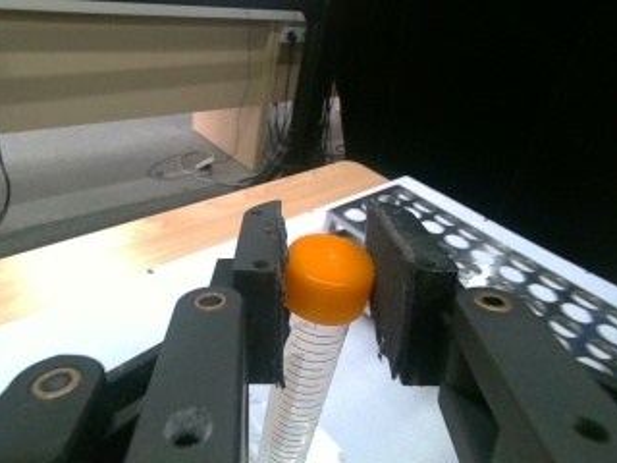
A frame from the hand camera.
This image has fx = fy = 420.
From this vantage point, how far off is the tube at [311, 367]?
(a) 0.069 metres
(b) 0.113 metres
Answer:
b
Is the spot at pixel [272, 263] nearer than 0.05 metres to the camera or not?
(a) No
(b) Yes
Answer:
a
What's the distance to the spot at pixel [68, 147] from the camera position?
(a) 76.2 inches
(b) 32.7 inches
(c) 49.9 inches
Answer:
a
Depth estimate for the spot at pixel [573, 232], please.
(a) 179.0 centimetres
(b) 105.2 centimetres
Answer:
b
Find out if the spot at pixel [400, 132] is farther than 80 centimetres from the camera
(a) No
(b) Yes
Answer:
b
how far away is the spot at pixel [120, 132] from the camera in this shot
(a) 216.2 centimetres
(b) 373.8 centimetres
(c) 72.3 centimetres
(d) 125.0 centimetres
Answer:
a
